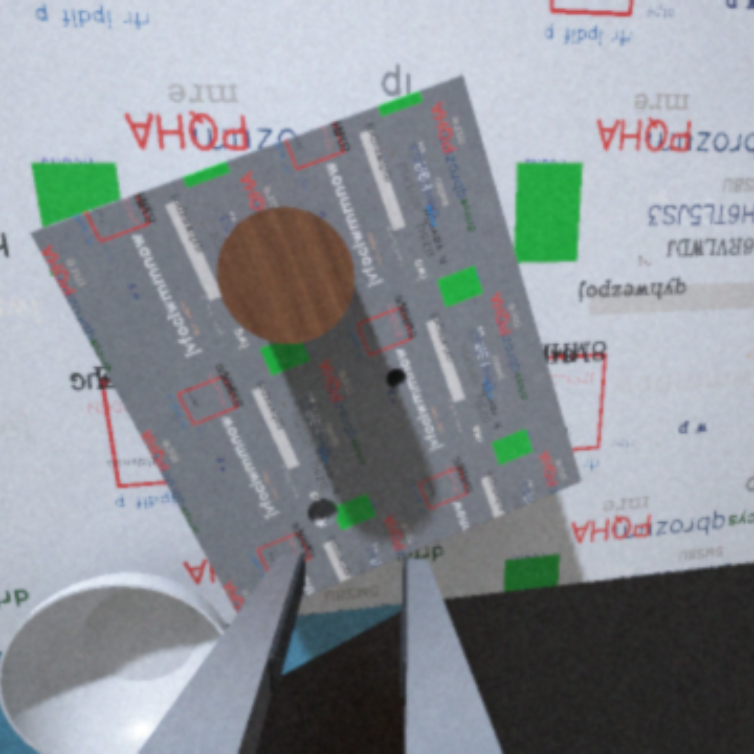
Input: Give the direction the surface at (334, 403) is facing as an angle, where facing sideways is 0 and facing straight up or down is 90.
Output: 90°
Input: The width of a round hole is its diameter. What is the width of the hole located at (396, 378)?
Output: 0.009 m
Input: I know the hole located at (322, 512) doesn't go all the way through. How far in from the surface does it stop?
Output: 0.008 m
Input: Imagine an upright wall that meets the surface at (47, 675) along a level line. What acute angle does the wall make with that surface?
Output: 42°
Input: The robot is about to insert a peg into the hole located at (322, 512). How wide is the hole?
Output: 0.013 m
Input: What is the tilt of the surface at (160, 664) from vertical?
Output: 89°
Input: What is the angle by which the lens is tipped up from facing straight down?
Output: 15°
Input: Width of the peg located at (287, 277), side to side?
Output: 0.039 m
